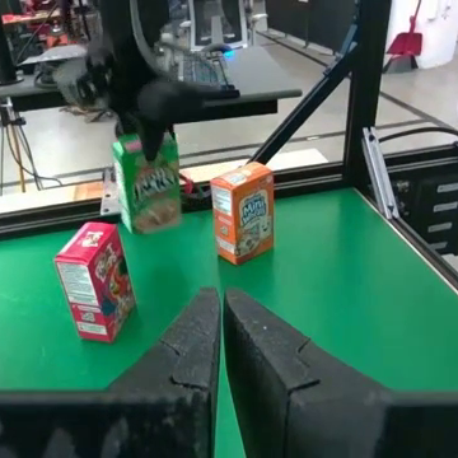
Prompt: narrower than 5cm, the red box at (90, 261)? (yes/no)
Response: no

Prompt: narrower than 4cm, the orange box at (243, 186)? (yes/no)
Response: no

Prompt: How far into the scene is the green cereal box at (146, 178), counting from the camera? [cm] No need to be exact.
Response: 50cm or so.

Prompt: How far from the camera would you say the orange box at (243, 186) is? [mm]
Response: About 519mm from the camera.

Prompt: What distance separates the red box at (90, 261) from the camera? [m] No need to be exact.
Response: It's 0.42m away.

